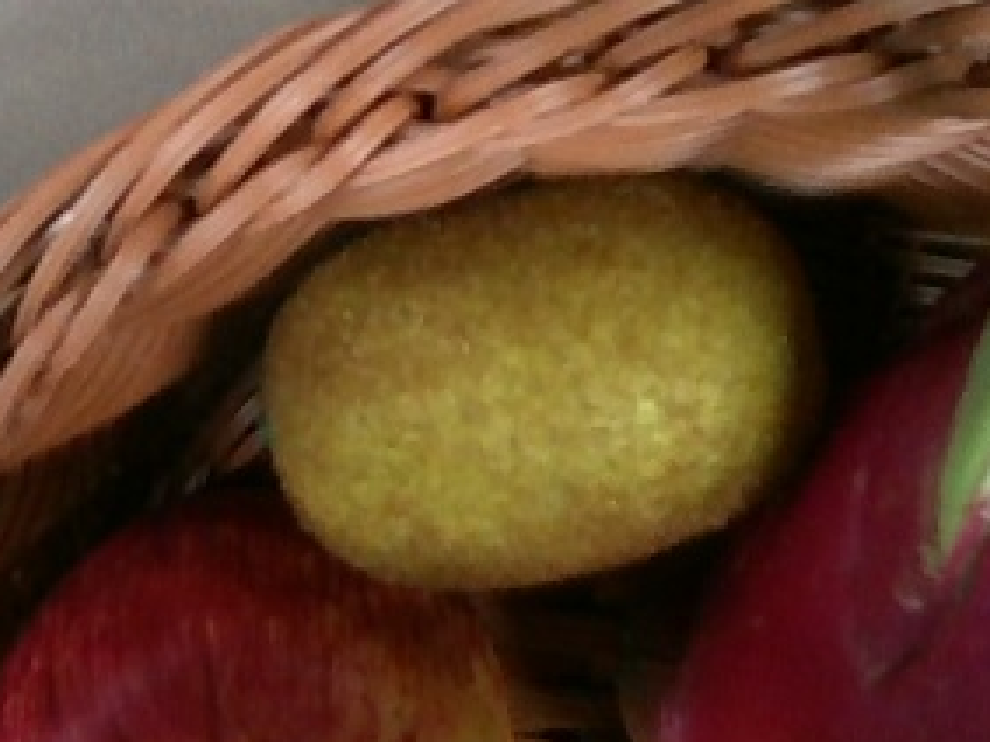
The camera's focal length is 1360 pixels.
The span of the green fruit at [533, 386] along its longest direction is 2.5 inches.
